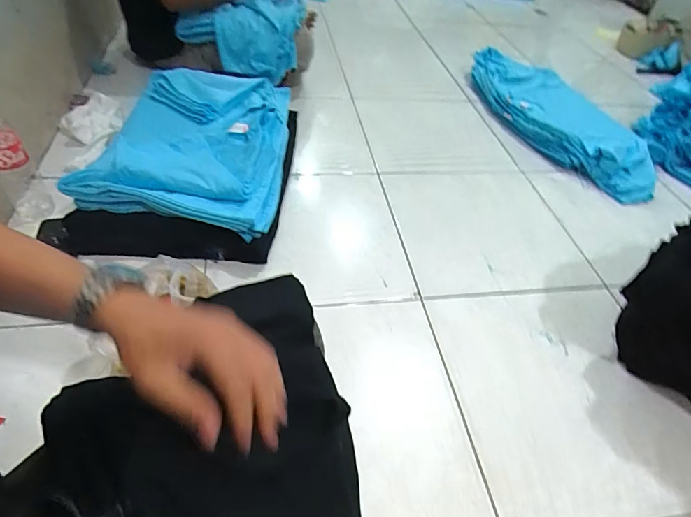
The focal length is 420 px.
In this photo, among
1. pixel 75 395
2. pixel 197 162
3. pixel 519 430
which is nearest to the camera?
pixel 75 395

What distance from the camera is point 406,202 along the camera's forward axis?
974mm

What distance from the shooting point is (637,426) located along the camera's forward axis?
2.149 ft

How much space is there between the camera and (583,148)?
1.08m

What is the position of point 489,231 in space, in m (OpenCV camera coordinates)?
(0.308, -0.058, 0.902)

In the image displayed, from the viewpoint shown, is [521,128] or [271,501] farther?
[521,128]

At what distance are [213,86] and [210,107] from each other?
0.11m

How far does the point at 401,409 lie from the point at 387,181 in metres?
0.56

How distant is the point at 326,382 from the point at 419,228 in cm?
55.4

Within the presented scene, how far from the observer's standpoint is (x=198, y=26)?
1.07m

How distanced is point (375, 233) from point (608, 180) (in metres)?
0.64

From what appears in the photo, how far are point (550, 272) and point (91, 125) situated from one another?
1096 mm

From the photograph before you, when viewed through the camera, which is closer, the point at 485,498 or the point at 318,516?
the point at 318,516

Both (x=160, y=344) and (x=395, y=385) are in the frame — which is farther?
(x=395, y=385)

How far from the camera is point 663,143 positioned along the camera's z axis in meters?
1.16

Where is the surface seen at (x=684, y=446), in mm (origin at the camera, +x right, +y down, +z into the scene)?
(509, 282, 634)

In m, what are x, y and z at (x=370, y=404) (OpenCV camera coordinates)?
(0.038, 0.224, 0.647)

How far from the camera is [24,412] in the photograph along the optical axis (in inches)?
23.00

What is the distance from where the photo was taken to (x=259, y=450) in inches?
16.10

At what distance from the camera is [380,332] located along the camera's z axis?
28.92 inches

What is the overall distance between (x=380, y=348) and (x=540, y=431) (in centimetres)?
27.2

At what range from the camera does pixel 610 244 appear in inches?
37.08

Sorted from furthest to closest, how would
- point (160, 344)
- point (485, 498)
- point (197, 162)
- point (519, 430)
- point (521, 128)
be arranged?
point (521, 128)
point (197, 162)
point (519, 430)
point (485, 498)
point (160, 344)
